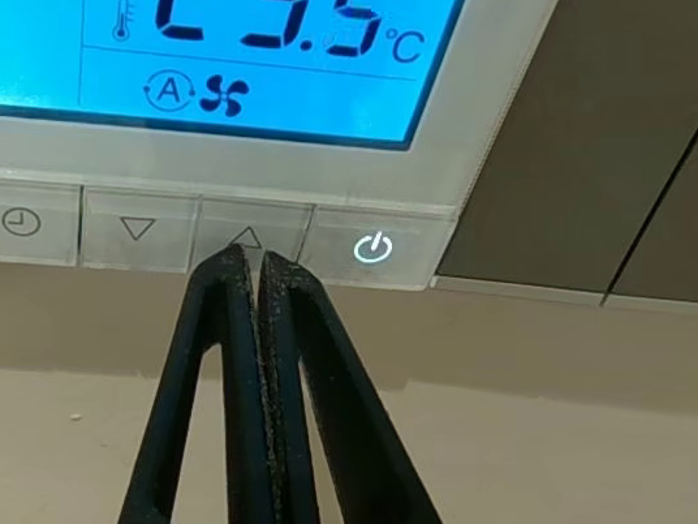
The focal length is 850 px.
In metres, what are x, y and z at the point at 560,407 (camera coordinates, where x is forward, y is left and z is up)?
(0.192, -0.044, -0.031)

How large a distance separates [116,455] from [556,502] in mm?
108

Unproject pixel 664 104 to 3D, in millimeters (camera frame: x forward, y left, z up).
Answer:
(123, -41, 21)

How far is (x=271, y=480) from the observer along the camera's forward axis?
8.9 cm

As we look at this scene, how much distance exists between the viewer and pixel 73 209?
0.113 meters

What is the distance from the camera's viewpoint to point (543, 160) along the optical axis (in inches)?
4.95

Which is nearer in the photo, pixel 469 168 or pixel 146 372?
pixel 469 168

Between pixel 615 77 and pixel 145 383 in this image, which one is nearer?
pixel 615 77

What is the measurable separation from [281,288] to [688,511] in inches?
6.20

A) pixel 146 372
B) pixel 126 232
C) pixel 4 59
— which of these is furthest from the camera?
pixel 146 372

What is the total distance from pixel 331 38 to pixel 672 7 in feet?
0.140

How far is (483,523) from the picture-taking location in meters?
0.220

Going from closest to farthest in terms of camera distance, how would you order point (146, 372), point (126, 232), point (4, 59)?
point (4, 59)
point (126, 232)
point (146, 372)

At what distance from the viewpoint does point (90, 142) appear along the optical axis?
107 millimetres

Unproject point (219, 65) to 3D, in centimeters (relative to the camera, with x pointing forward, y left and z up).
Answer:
(10.4, 1.6, 2.4)

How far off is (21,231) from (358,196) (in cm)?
4.7

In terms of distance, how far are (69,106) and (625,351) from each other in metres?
0.125

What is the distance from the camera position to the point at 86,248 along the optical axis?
0.387 ft

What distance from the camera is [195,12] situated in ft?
0.324

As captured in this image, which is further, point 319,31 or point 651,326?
point 651,326

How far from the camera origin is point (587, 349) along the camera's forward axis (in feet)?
0.593

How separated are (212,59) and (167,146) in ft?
0.045

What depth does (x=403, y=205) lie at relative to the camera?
122mm
